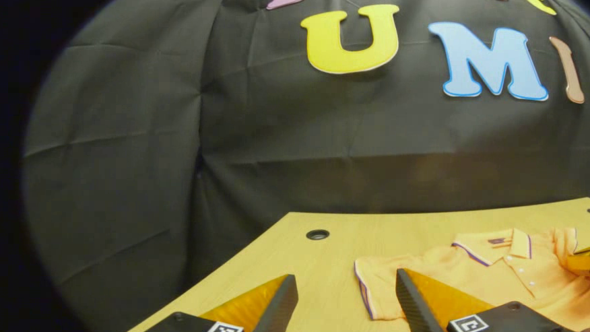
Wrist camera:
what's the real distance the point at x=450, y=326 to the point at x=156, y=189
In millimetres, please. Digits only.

917

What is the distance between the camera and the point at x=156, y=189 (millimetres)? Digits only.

724

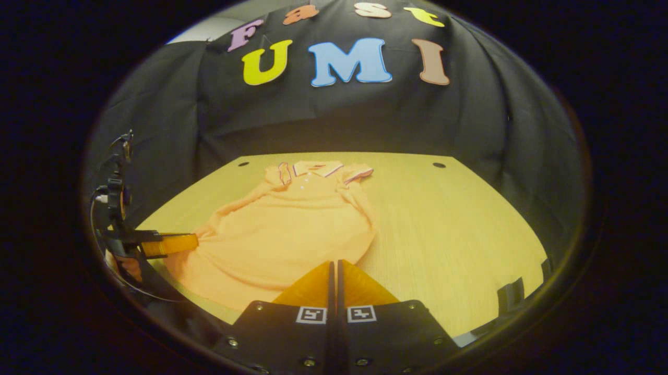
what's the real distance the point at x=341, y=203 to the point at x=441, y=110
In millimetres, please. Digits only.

659

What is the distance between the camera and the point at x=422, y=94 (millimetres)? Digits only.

525

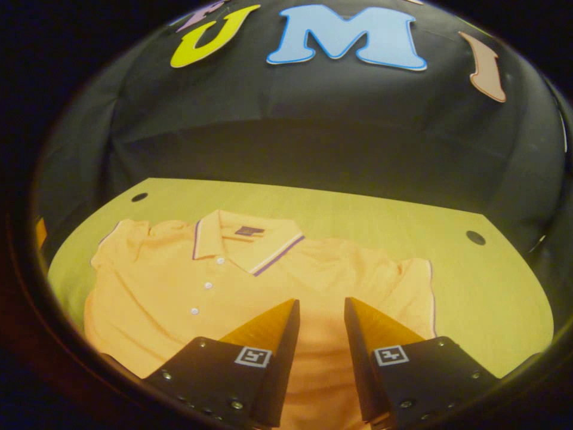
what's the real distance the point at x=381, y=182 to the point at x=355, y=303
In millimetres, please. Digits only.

361

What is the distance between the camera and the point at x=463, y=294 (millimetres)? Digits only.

154

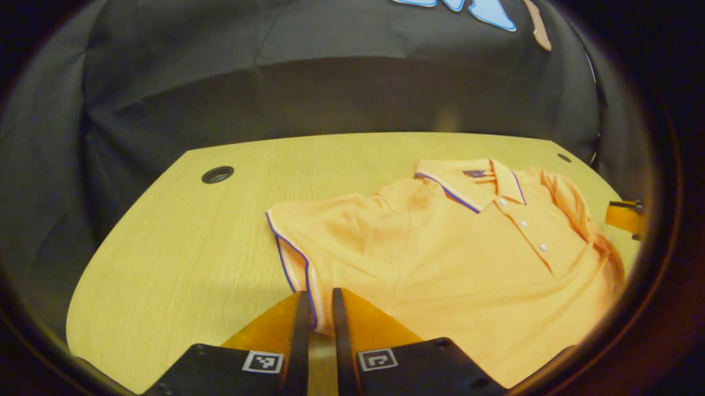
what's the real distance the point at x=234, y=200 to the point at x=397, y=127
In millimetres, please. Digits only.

422

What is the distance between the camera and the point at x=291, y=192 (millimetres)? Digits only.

283

